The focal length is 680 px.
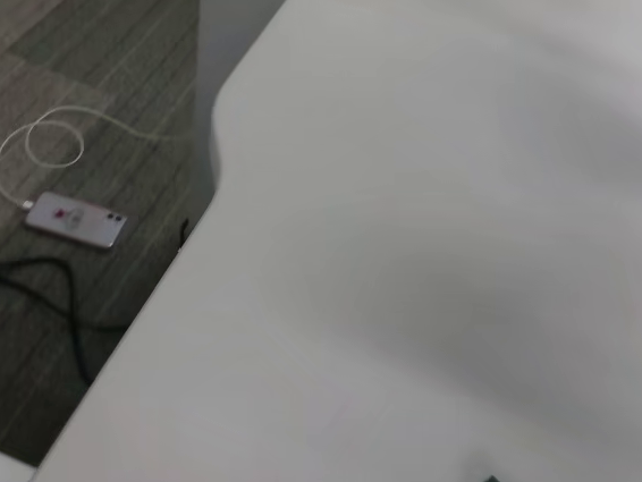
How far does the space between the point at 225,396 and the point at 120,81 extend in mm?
1263

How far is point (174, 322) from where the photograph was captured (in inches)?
9.20

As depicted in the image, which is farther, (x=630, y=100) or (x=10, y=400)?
(x=10, y=400)

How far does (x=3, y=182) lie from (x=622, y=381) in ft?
3.67

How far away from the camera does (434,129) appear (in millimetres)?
317

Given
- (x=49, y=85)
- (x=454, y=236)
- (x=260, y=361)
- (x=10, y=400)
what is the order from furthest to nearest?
(x=49, y=85), (x=10, y=400), (x=454, y=236), (x=260, y=361)

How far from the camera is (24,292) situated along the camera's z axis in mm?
1041

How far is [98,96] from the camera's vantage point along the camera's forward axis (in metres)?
1.33

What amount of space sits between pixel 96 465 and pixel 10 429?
2.680 feet

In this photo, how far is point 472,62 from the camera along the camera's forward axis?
0.35 metres

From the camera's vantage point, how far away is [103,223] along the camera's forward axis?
3.696ft

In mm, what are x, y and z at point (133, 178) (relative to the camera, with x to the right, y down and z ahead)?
(-330, -110, 1220)

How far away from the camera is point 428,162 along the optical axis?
303mm

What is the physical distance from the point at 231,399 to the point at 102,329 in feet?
2.83

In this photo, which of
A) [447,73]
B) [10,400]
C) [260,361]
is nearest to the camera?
[260,361]

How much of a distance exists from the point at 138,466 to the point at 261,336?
0.187ft

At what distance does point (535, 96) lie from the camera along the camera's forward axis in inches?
13.64

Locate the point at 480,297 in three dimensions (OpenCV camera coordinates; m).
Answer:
(0.061, 0.022, 0.264)

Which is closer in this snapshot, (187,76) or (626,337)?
(626,337)

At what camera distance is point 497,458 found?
0.23 m

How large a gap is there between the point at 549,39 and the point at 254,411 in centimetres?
27.3

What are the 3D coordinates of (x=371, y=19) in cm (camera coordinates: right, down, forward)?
(2.6, -11.6, 35.9)

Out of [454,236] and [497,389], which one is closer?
[497,389]
